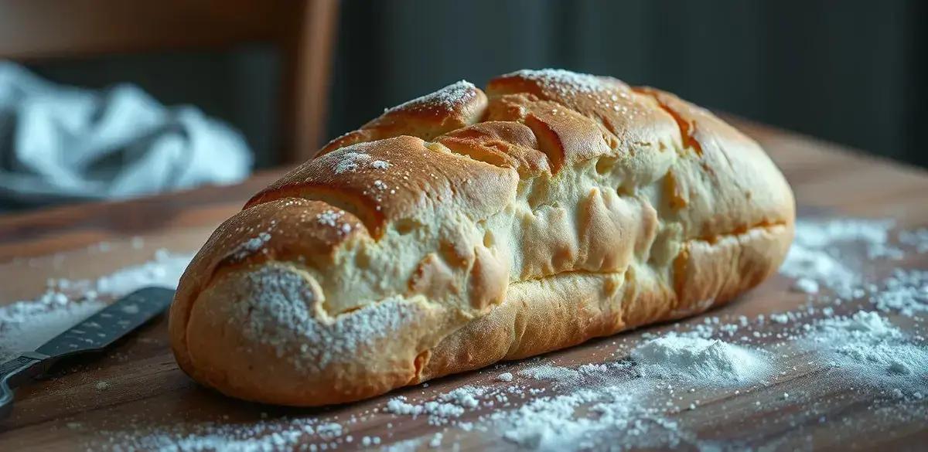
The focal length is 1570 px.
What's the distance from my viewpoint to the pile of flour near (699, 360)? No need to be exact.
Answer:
67 cm
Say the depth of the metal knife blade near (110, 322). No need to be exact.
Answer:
72 cm
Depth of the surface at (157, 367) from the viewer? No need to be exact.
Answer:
68 cm
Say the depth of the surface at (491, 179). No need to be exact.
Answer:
65 cm
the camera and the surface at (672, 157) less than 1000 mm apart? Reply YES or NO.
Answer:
YES
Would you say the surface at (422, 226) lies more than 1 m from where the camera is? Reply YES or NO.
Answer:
NO
